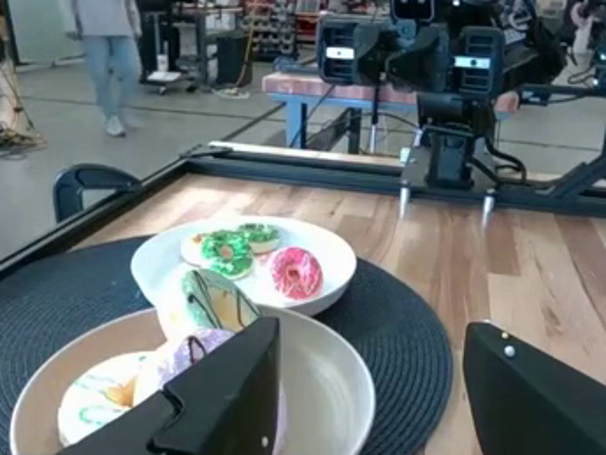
estimated depth of pixel x=294, y=343 - 15.5 inches
estimated depth of pixel x=41, y=288 - 19.4 inches
estimated depth of pixel x=25, y=134 - 149.6 inches
estimated depth of pixel x=445, y=288 - 20.4 inches
estimated depth of pixel x=28, y=339 - 16.7 inches
estimated depth of pixel x=116, y=213 - 26.2 inches
direct distance pixel x=25, y=134–pixel x=41, y=288 - 146.4 inches
